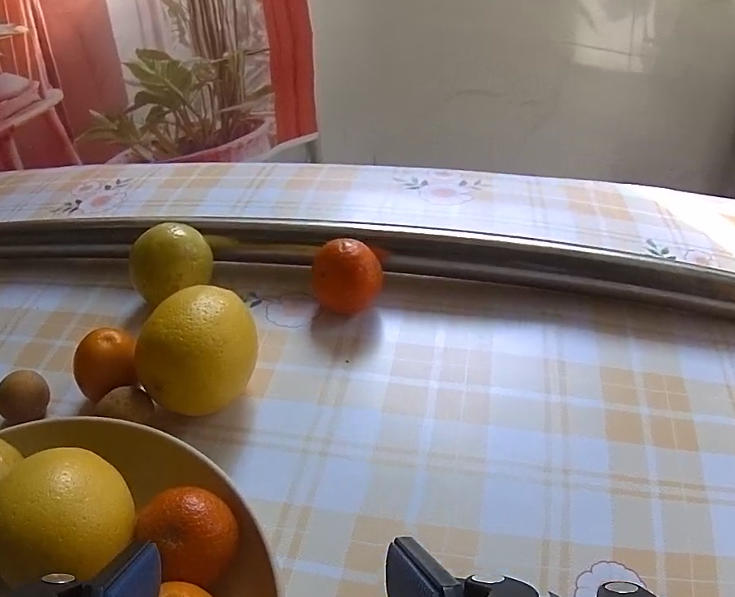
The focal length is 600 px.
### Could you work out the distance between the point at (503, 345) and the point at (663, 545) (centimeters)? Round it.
~13 cm

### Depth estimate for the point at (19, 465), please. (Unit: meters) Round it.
It's 0.19 m away.

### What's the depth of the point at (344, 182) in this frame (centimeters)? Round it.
Depth: 47 cm.

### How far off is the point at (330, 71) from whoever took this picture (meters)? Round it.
The point at (330, 71) sits about 1.37 m away.

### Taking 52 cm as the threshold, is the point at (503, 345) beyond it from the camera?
No

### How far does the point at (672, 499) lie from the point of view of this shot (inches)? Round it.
Depth: 9 in.

